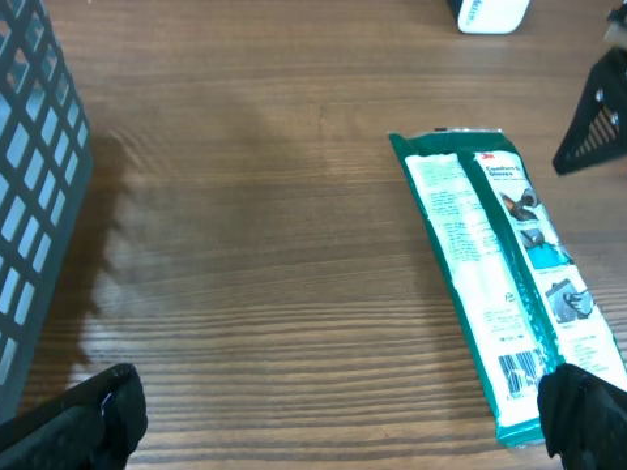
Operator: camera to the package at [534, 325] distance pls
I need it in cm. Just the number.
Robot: 31.6
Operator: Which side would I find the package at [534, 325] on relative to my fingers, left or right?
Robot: right
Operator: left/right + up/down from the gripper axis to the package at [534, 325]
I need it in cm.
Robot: right by 14.0 / down by 12.7
